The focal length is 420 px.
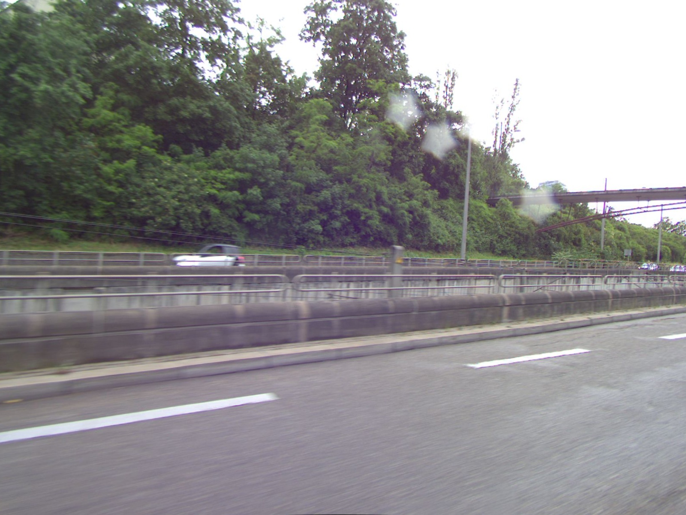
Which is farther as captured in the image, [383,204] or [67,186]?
[383,204]

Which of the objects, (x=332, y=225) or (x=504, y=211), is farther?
(x=504, y=211)

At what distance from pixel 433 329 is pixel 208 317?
417 cm

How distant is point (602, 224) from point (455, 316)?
71.0m

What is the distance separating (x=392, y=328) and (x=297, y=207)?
21092 mm

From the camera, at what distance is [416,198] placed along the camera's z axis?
35486mm

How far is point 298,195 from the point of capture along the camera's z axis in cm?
2866

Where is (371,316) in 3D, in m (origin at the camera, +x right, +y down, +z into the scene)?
(0.51, 0.99, 7.42)

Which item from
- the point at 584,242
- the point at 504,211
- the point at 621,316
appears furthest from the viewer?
the point at 584,242

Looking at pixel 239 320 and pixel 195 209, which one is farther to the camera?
pixel 195 209

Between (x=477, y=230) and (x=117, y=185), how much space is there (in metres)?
31.2

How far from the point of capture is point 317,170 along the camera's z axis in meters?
29.6

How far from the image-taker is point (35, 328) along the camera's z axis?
476cm

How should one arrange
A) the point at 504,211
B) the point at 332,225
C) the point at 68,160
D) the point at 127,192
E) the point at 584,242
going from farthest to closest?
the point at 584,242 > the point at 504,211 > the point at 332,225 > the point at 127,192 > the point at 68,160

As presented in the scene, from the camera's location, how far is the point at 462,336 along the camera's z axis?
8.03 metres

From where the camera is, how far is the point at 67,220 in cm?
2147

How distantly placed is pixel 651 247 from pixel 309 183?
76.7m

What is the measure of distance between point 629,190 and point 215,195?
117 feet

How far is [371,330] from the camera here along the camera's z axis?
7.46 m

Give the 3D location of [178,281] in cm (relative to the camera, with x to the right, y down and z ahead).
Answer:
(-555, 77, 1418)

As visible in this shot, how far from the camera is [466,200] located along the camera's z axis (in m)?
43.6

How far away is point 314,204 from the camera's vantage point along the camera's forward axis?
2842 cm

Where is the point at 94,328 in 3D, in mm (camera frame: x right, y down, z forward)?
(-2990, 816, 5069)
